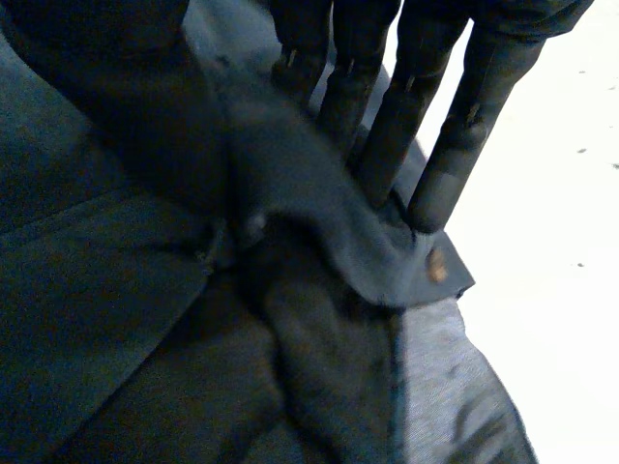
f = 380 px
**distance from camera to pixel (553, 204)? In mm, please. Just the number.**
462

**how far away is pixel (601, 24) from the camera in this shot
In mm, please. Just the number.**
437

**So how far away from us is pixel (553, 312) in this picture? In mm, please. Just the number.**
460

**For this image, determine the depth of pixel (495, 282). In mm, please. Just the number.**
439

